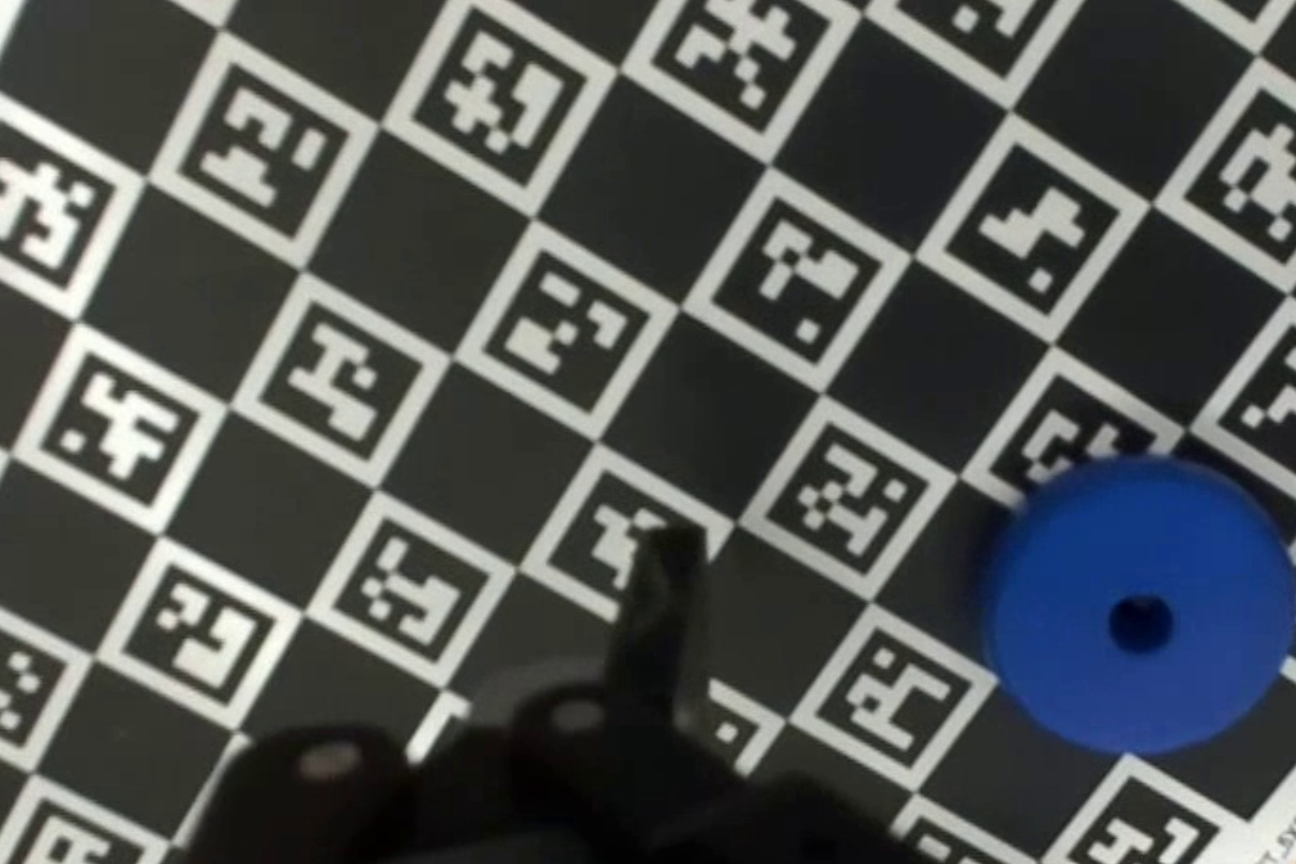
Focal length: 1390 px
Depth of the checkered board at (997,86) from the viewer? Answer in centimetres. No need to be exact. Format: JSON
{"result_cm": 16}
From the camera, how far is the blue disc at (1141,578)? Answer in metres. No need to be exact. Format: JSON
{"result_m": 0.16}
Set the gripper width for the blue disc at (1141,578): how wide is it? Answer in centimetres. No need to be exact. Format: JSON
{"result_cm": 4}
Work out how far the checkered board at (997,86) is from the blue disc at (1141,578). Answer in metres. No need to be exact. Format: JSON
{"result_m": 0.06}
